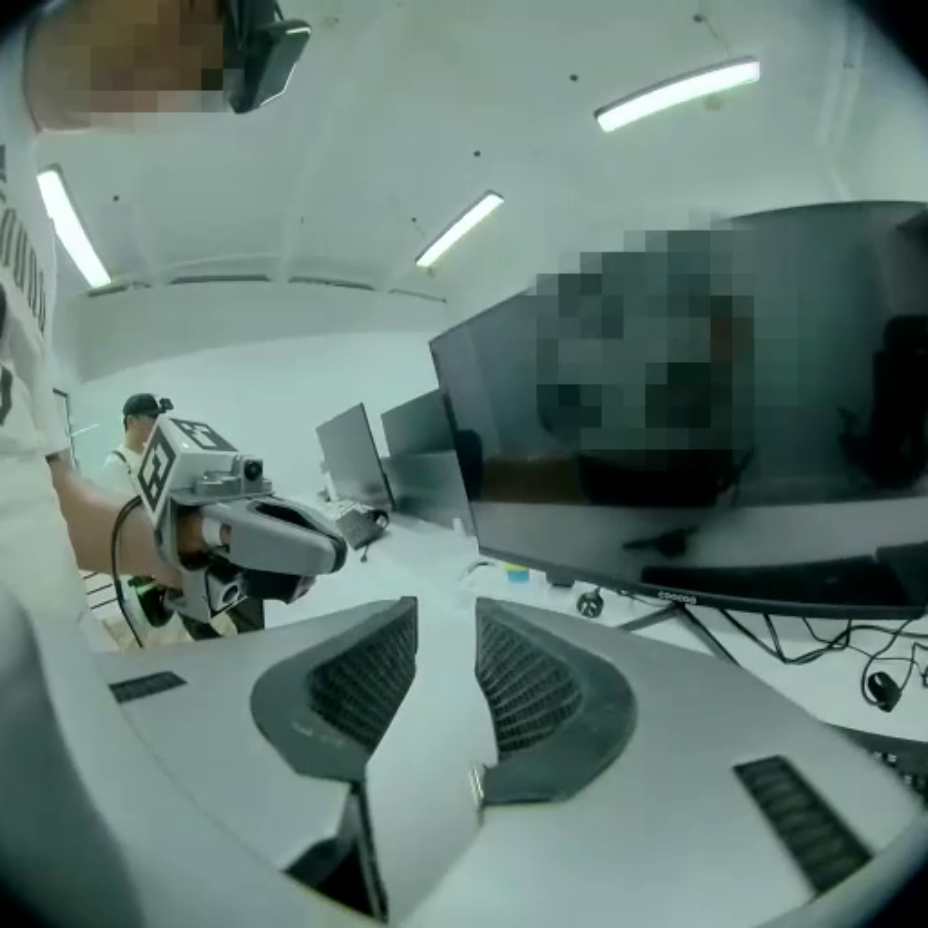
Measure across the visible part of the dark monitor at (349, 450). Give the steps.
True size ~ 36.1 cm
Edge pixels: (339, 416), (366, 504)
Size in the image = sqrt((366 - 339)**2 + (504 - 416)**2) = 92 px
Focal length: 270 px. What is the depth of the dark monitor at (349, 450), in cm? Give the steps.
Depth = focal length * true size / size in the image = 270 * 36.1 / 92 = 105.9 cm
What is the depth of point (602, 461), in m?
0.273
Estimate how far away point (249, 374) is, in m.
2.647
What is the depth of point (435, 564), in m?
0.684
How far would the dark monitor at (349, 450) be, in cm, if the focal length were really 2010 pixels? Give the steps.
Depth = focal length * true size / size in the image = 2010 * 36.1 / 92 = 788.7 cm
